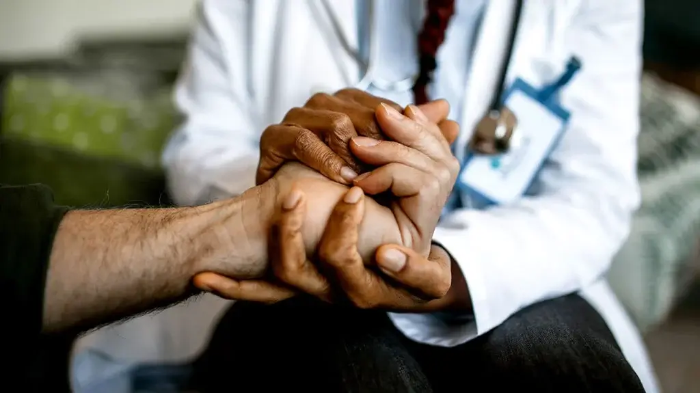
Of the two, the id badge and point x=83, y=290, the farther is the id badge.
From where the picture was taken, point x=584, y=83 is about 722 mm away.
The real-world distance between point x=500, y=33 and the id badge near x=523, y=145 is approximately 88 mm.
